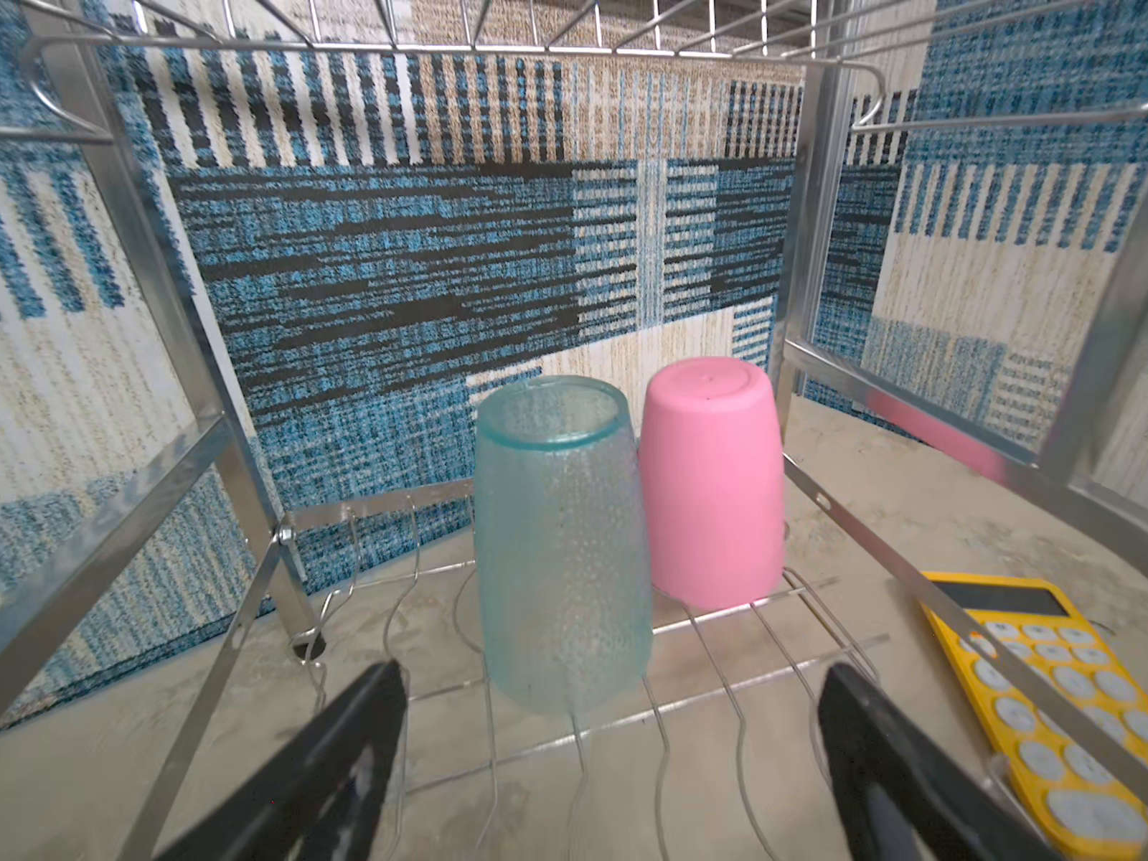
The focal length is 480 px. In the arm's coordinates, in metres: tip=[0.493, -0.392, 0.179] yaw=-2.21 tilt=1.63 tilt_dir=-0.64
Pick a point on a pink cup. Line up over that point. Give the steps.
Pink cup: at (709, 486)
Spot straight below the gripper: below the image
Error right in the image ≈ 0.049 m
Error up in the image ≈ 0.124 m
Image right, in the arm's axes = (cos(yaw), sin(yaw)) = (cos(-2.21), sin(-2.21)) = (-0.597, -0.803)
Image up, in the arm's axes = (-sin(yaw), cos(yaw)) = (0.803, -0.597)
Move = error right × image right + error up × image up = 0.049 × (-0.597, -0.803) + 0.124 × (0.803, -0.597) = (0.070, -0.113) m
New position = tip + move = (0.493, -0.392) + (0.070, -0.113) = (0.563, -0.505) m
Length of the move = √(0.070² + (-0.113)²) = 0.133 m
Already lined up (within 0.02 m)? 0.133 ≥ 0.02, so no
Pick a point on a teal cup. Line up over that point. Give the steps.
Teal cup: at (561, 544)
Spot straight below the gripper: below the image
Error right in the image ≈ -0.016 m
Error up in the image ≈ 0.078 m
Image right, in the arm's axes = (cos(yaw), sin(yaw)) = (cos(-2.21), sin(-2.21)) = (-0.597, -0.803)
Image up, in the arm's axes = (-sin(yaw), cos(yaw)) = (0.803, -0.597)
Move = error right × image right + error up × image up = -0.016 × (-0.597, -0.803) + 0.078 × (0.803, -0.597) = (0.072, -0.034) m
New position = tip + move = (0.493, -0.392) + (0.072, -0.034) = (0.565, -0.426) m
Length of the move = √(0.072² + (-0.034)²) = 0.080 m
Already lined up (within 0.02 m)? 0.080 ≥ 0.02, so no
